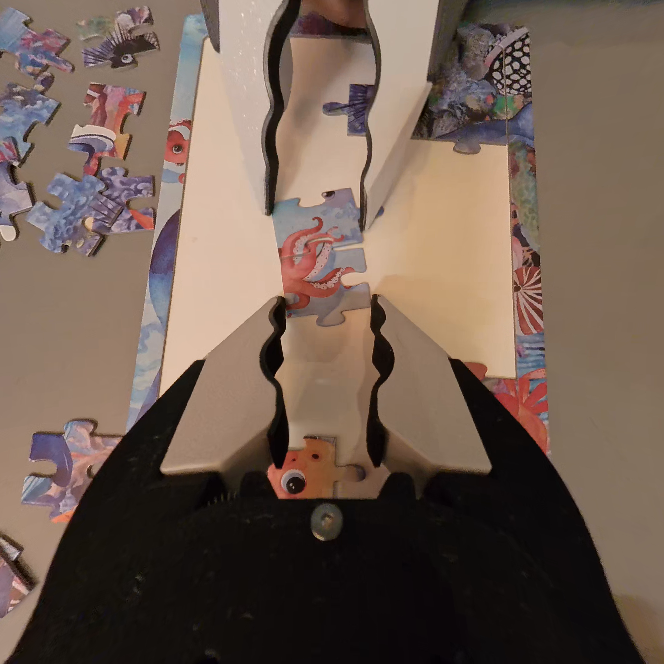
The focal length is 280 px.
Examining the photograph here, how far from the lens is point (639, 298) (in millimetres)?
151

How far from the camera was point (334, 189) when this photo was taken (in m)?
0.161

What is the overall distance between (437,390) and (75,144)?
23.9 centimetres

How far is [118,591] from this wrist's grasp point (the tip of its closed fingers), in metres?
0.127

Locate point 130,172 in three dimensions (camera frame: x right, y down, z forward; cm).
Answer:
(-11.9, -9.4, 16.5)

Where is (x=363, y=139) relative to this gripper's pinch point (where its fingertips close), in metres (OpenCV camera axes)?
(0.019, -0.099, 0.012)

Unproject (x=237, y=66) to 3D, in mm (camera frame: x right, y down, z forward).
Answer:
(-38, -106, 111)

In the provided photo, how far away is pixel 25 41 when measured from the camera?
0.175 meters

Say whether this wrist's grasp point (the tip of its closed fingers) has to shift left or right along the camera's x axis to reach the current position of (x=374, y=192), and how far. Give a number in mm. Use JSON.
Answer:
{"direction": "right", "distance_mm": 21}

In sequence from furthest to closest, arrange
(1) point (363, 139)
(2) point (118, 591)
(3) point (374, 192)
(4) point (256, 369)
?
(1) point (363, 139)
(3) point (374, 192)
(4) point (256, 369)
(2) point (118, 591)

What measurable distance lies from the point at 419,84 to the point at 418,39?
1.3cm

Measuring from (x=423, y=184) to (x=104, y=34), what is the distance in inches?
8.71

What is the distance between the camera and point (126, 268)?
0.156m

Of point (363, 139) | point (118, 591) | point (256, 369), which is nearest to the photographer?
point (118, 591)

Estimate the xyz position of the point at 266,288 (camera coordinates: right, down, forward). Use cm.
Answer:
(-3.6, -2.4, 15.3)

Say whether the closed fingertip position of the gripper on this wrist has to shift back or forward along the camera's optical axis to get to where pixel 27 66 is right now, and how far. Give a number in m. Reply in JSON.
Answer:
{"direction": "forward", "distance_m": 0.020}

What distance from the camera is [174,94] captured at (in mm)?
170

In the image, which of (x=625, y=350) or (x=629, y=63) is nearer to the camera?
(x=625, y=350)

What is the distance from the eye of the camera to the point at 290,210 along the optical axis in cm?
15.9

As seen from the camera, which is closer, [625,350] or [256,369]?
[256,369]

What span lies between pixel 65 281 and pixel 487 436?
21.3 cm

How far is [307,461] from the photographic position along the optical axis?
141mm

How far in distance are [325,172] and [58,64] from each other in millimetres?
181

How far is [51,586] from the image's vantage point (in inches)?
1.78

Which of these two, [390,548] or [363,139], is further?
[363,139]

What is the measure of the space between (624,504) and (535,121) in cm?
21.4

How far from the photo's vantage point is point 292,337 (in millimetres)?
150
